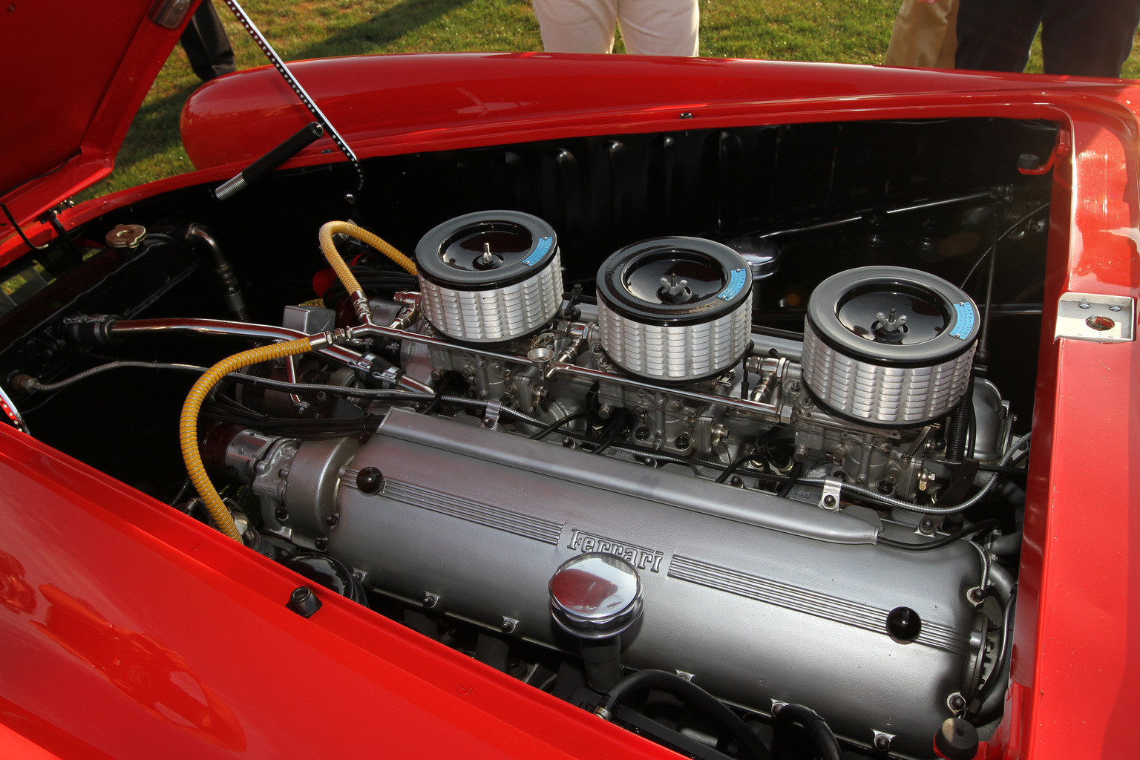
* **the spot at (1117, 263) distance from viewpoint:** 984 mm
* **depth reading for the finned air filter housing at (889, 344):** 961 mm
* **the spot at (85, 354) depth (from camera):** 1239 mm
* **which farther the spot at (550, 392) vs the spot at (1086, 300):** the spot at (550, 392)
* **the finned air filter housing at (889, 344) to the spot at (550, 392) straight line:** 402 mm
